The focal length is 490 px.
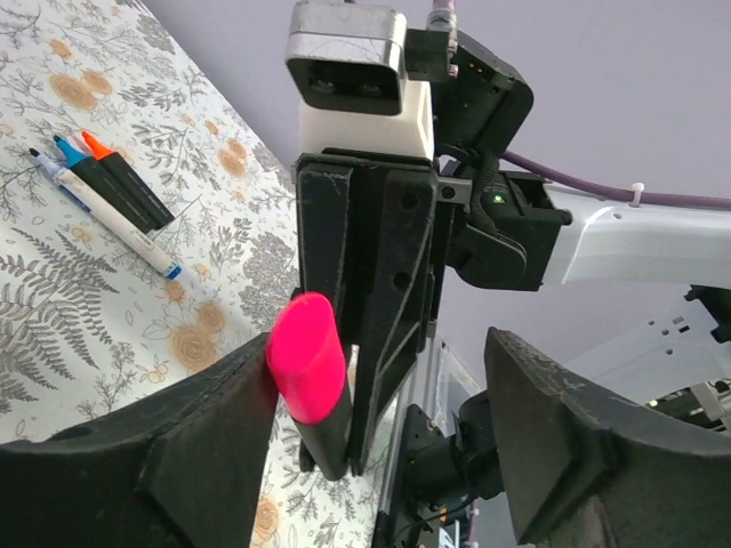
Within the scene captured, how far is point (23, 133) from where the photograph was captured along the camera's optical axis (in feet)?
1.293

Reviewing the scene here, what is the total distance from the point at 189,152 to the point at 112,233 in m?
0.175

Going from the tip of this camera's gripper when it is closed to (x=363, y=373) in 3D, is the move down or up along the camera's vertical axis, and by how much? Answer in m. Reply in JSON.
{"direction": "down", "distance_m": 0.020}

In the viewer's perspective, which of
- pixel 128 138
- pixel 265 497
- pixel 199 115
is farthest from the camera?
pixel 199 115

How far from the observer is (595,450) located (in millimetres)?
68

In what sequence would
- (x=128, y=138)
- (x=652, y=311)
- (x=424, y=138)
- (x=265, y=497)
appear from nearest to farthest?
(x=424, y=138)
(x=265, y=497)
(x=128, y=138)
(x=652, y=311)

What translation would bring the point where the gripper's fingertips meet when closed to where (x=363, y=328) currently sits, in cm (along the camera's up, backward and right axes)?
(-0.2, -5.4, -0.7)

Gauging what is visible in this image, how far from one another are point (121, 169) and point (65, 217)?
0.233 feet

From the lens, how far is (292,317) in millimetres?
133

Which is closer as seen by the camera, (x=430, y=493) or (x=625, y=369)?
(x=625, y=369)

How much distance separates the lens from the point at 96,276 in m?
0.375

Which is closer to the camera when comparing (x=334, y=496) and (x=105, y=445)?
(x=105, y=445)

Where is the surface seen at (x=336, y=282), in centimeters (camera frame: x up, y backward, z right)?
(-0.4, -20.6, -1.2)

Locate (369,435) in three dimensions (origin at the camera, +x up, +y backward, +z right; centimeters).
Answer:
(-6.6, -20.0, 0.2)

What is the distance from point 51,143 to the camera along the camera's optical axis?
1.348 ft

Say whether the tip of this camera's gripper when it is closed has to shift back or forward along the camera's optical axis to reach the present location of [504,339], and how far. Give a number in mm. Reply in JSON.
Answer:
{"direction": "back", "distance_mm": 20}

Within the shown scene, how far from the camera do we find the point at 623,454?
60 mm

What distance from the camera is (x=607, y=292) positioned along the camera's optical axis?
0.747 meters

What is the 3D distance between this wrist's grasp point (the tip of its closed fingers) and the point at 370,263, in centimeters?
6.6

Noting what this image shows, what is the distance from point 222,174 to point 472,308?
0.442 metres

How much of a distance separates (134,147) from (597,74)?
1.812 feet

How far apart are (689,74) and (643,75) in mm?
55

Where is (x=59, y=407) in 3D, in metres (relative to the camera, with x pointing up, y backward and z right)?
(-0.080, -0.304, -0.184)

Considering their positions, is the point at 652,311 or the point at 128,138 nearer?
the point at 128,138

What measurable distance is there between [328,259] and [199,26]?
60.6 cm

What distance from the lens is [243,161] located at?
0.635 metres

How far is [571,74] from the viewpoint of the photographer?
61.8 cm
